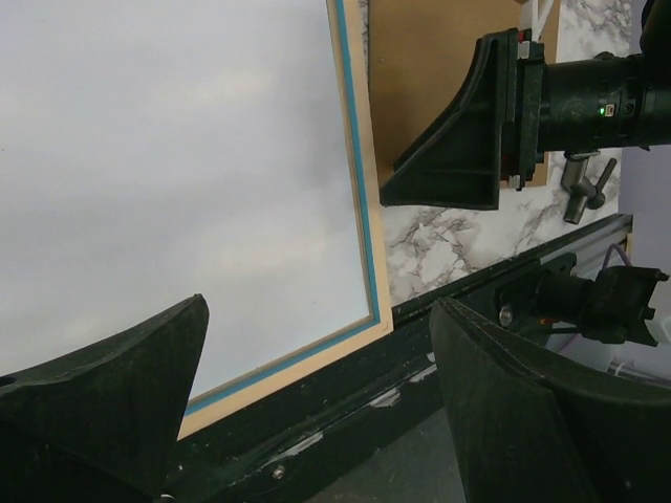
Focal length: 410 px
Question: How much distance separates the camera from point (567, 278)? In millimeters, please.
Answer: 537 millimetres

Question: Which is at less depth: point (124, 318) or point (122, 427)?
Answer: point (122, 427)

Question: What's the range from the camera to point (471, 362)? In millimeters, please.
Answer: 106 millimetres

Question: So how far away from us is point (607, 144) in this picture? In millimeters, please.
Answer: 261 millimetres

